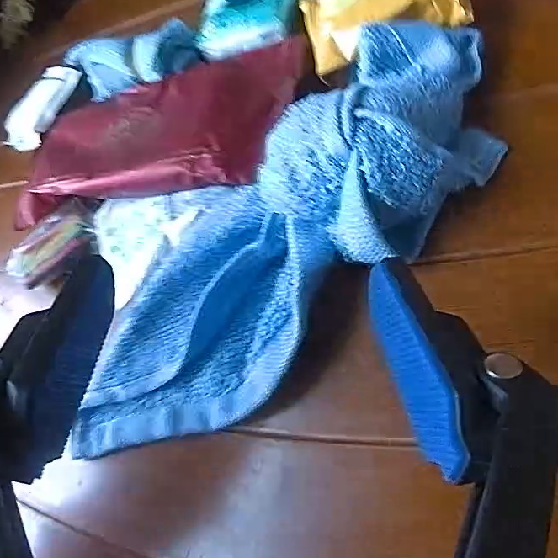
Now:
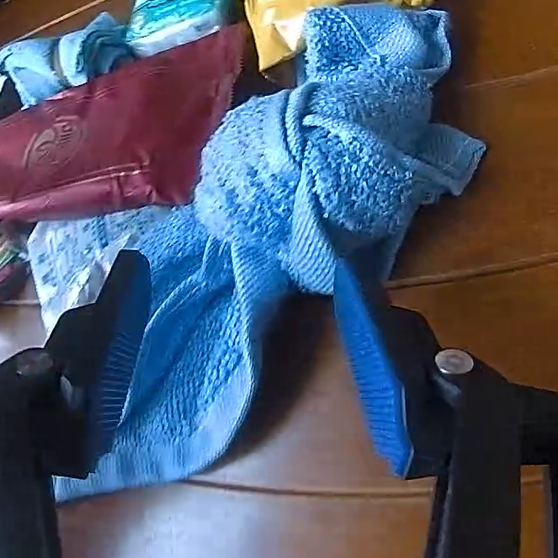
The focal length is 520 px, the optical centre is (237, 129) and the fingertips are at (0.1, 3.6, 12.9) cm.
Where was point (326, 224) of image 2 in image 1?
[370, 198]
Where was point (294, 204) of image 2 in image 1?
[344, 181]
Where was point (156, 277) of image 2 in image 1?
[218, 246]
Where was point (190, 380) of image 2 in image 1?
[242, 337]
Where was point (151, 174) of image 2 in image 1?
[221, 158]
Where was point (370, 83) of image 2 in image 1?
[412, 88]
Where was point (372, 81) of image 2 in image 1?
[413, 86]
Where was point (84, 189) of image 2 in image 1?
[156, 170]
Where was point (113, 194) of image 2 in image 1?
[183, 175]
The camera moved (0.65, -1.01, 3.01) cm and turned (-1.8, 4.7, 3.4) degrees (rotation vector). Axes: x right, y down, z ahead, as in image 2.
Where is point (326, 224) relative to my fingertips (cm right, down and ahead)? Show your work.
Match in image 1: (370, 198)
Lens distortion: small
With the camera's turn undone = (370, 198) rotated by (1.8, -4.7, -3.4) degrees = (328, 174)
Parallax in y = 174 − 224 = -50 px
Pixels from centre = 174 − 129 = 45 px
Depth = (focal length × move down − pixels from centre × move ahead) / parallax = (520 × (-1.01) − 45 × 3.01) / (-50) = (-525.2 − 135.45) / (-50) = -660.65 / (-50) = 13.2 cm
Right of the camera = (x − centre x) × depth / focal length = (326 − 237) × 13.2 / 520 = 2.3 cm
Down from the camera = (y − centre y) × depth / focal length = (224 − 129) × 13.2 / 520 = 2.4 cm
Offset = (right, down, depth) − fingertips = (2.3, 2.4, 13.2) − (0.1, 3.6, 12.9) = (2.2, -1.2, 0.3) cm
Would the fingertips close on that exact spot? maybe
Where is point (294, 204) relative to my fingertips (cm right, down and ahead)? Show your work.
Match in image 1: (344, 181)
Lens distortion: small
With the camera's turn undone = (344, 181) rotated by (1.8, -4.7, -3.4) degrees = (302, 159)
Parallax in y = 159 − 204 = -45 px
Pixels from centre = 159 − 129 = 30 px
Depth = (focal length × move down − pixels from centre × move ahead) / parallax = (520 × (-1.01) − 30 × 3.01) / (-45) = (-525.2 − 90.3) / (-45) = -615.5 / (-45) = 13.7 cm
Right of the camera = (x − centre x) × depth / focal length = (294 − 237) × 13.7 / 520 = 1.5 cm
Down from the camera = (y − centre y) × depth / focal length = (204 − 129) × 13.7 / 520 = 2.0 cm
Offset = (right, down, depth) − fingertips = (1.5, 2.0, 13.7) − (0.1, 3.6, 12.9) = (1.4, -1.6, 0.8) cm
Would the fingertips close on that exact spot? maybe
